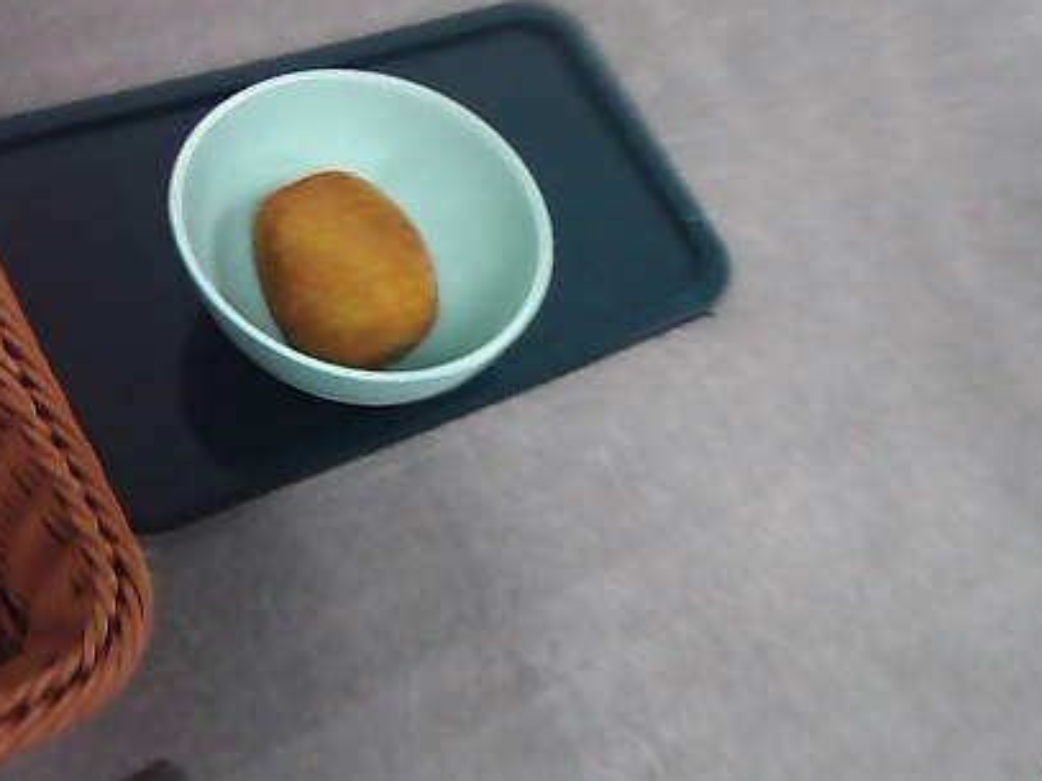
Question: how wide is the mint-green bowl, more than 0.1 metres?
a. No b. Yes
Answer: b

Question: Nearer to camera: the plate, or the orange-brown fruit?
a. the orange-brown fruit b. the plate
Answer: a

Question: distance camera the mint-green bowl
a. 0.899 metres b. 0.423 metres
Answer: b

